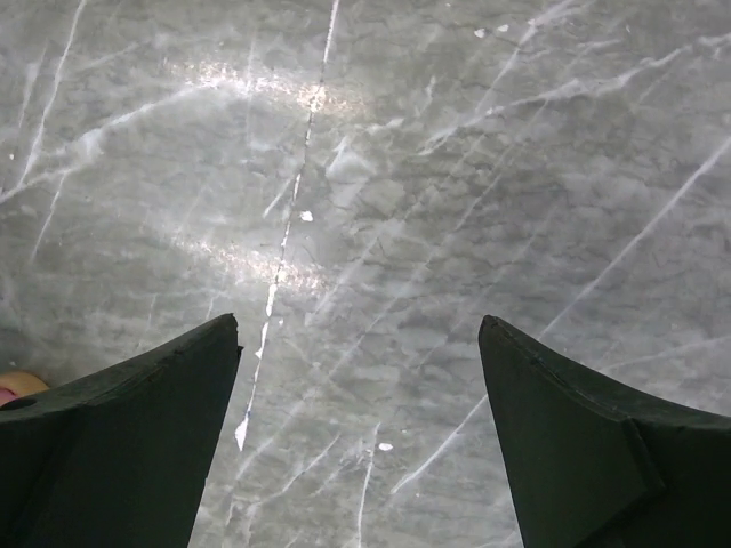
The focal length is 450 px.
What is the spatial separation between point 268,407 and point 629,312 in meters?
0.208

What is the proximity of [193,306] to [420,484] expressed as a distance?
0.171 metres

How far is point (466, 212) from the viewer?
9.02 inches

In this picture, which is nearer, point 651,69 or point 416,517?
point 651,69

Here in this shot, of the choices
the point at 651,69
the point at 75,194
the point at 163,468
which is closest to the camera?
the point at 163,468

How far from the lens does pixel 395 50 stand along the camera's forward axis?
0.213m

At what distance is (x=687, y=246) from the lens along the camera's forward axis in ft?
0.735

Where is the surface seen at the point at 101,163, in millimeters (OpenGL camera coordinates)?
(-146, 58, -239)

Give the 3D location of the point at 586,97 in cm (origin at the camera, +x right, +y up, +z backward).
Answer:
(10.1, 8.3, -21.2)

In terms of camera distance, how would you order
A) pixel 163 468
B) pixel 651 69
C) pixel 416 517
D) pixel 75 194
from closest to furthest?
pixel 163 468
pixel 651 69
pixel 75 194
pixel 416 517

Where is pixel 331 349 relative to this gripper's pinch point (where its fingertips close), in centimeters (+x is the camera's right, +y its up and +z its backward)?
(-1.9, -2.6, -10.4)

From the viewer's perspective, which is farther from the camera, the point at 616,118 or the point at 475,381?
the point at 475,381

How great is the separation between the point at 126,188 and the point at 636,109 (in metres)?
0.262

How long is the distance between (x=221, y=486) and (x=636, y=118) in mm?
315

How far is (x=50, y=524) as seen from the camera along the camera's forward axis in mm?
69

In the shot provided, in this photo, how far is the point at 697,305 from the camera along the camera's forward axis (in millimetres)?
231

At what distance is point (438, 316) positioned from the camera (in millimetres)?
244

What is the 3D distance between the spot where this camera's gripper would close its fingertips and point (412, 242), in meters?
0.096

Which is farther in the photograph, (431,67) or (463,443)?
(463,443)

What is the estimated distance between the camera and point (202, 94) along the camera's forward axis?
226 mm

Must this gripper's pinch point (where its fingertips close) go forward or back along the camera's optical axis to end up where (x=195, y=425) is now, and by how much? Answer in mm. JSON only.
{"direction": "back", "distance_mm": 33}

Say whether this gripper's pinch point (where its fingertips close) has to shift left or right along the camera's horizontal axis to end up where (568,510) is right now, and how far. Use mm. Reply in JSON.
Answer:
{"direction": "right", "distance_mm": 41}

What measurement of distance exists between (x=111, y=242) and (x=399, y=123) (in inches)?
6.75

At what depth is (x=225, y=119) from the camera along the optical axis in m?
0.228

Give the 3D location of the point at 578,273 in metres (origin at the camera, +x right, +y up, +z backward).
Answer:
(0.106, -0.001, -0.232)

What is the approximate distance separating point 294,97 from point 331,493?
9.13 inches

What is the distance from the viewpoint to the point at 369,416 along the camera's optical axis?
10.32 inches
